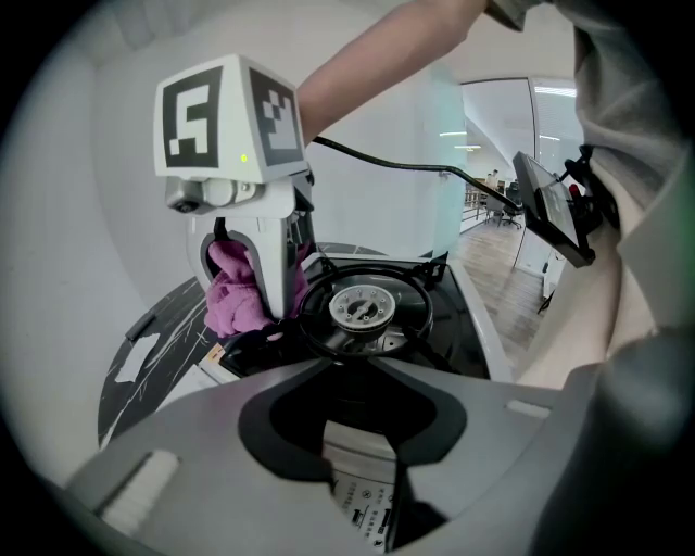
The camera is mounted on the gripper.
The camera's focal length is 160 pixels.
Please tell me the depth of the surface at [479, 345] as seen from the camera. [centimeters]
Depth: 10.5 cm.
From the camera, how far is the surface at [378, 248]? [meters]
The camera is 1.375 m from the surface at [378, 248].
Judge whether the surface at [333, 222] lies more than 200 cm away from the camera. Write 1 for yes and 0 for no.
0
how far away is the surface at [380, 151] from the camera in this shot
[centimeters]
The depth is 100.4 cm.
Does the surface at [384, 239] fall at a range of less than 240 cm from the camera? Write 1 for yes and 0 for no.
1
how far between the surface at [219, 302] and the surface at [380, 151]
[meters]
Approximately 1.334 m.
